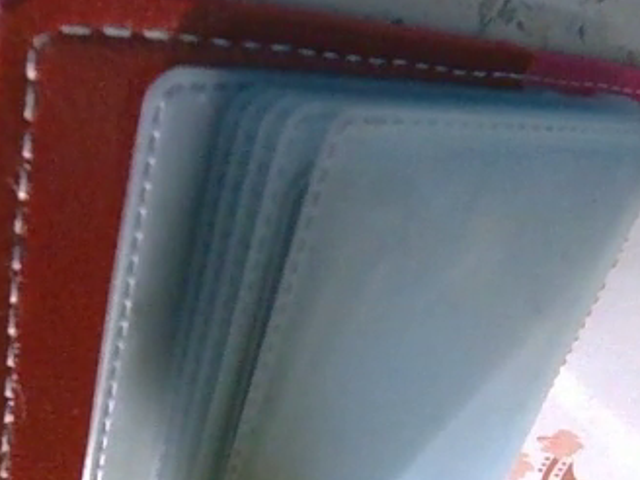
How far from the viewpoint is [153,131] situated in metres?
0.06

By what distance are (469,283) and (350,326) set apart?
0.02 metres

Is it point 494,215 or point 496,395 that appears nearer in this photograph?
point 494,215

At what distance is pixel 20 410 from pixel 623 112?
0.08 meters

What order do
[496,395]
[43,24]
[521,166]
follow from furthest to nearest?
[496,395]
[521,166]
[43,24]

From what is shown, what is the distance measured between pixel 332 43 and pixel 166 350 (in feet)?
0.10

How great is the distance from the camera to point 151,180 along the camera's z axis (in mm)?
59

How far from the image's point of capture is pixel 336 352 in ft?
0.24

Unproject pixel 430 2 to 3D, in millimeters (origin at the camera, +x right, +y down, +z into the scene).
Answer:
(11, -23, 78)

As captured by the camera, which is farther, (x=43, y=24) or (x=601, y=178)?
(x=601, y=178)

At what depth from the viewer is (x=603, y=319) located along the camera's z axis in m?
0.11

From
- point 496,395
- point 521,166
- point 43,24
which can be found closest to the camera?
point 43,24

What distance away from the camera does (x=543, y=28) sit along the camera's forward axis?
0.09 m

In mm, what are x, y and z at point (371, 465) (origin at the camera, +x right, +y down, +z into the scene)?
(6, 27, 89)

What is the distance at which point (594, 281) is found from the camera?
10.3 centimetres

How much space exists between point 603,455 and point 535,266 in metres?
0.05

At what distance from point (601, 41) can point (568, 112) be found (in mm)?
21

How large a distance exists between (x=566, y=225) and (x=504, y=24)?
24 mm

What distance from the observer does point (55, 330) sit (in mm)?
62

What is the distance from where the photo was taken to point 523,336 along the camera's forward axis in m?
0.10

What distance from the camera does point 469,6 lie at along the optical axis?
0.267 feet

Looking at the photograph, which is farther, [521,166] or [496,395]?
[496,395]

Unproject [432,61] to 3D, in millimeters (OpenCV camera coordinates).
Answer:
(11, -17, 77)
